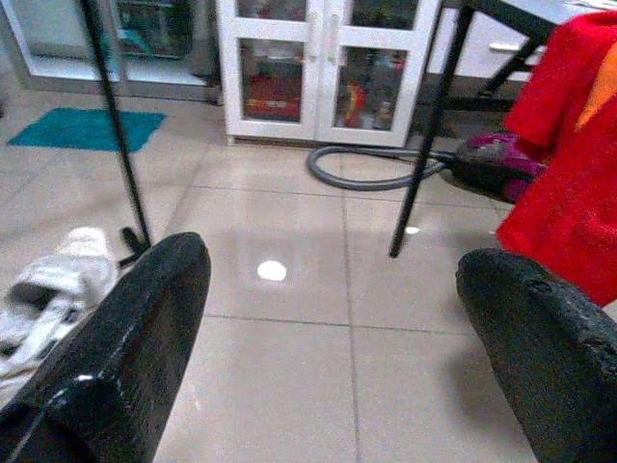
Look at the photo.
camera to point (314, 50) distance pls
Around 48.1 in.
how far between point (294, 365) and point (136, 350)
~31.4 in
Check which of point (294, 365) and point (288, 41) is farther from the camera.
Point (288, 41) lies farther out.
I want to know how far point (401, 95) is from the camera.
I'd estimate 51.2 in.
